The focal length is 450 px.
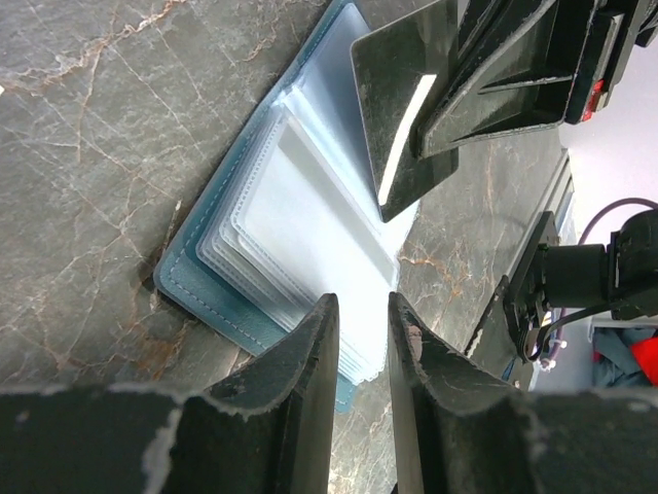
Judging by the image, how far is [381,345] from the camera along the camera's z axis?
18.2 centimetres

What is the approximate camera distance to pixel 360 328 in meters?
0.17

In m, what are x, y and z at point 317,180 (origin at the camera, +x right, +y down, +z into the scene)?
(-0.004, -0.025, 0.166)

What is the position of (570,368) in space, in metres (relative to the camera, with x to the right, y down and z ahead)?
(0.318, 0.161, 0.558)

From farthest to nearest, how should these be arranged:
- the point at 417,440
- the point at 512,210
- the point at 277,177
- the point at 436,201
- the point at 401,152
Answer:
1. the point at 512,210
2. the point at 436,201
3. the point at 401,152
4. the point at 277,177
5. the point at 417,440

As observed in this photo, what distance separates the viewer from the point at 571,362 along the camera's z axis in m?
0.56

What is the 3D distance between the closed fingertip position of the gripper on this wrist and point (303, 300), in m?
0.02

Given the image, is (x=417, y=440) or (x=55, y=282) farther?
(x=55, y=282)

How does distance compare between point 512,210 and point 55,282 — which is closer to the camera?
point 55,282

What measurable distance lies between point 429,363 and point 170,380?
80 mm

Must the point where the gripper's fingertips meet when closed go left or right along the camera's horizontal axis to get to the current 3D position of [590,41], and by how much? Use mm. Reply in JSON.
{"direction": "right", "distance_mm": 105}

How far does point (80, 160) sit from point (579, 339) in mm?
681

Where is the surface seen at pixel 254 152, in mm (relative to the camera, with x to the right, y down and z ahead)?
(-23, -30, 143)

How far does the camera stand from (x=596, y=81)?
0.636 ft

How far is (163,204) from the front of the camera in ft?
0.43

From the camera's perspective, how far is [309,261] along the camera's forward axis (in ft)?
0.51

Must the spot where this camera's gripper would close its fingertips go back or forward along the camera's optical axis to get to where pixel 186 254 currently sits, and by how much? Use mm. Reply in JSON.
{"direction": "back", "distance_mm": 22}

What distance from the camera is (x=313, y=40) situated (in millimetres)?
182

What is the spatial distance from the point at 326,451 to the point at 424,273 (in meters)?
0.16

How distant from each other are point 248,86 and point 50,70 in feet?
0.20

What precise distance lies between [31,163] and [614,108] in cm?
69.0

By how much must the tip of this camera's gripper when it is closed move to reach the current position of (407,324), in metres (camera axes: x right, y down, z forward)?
(0.009, 0.000, -0.038)

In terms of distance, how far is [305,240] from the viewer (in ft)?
0.51

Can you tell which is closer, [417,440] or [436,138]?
[417,440]

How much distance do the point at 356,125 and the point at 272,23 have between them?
0.166 ft

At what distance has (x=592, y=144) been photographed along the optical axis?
0.63 meters

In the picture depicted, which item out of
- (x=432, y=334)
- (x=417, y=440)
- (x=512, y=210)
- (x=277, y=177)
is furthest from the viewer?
(x=512, y=210)
